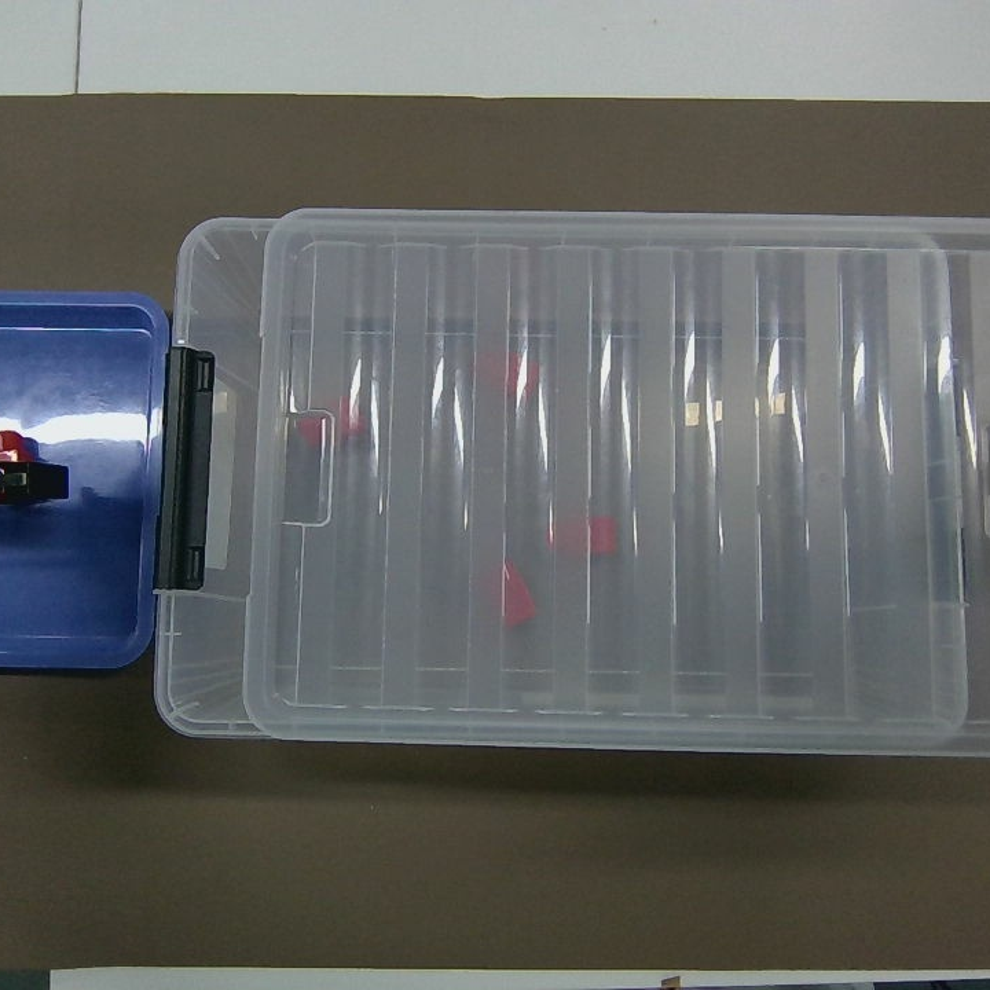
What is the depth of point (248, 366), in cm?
86.6
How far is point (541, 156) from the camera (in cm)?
89.2
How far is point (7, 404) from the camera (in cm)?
85.9
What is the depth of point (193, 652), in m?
0.834
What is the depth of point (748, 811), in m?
0.824
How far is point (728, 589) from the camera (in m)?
0.674
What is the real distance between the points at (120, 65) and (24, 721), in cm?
62.2
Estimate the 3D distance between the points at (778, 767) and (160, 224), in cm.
75.5
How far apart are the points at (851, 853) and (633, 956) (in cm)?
21.0
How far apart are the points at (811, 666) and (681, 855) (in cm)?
25.4
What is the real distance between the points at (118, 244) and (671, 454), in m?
0.555
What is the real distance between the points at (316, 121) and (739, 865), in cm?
77.8
